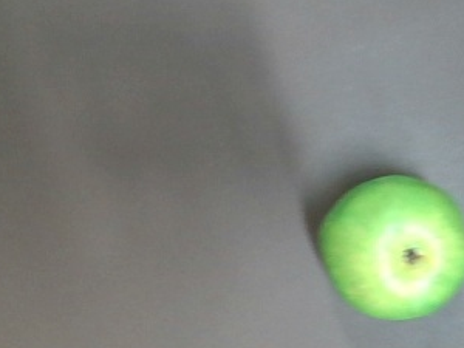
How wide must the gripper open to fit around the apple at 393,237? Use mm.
Around 73 mm, I'd say.
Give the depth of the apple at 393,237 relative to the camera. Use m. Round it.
That's 0.29 m.
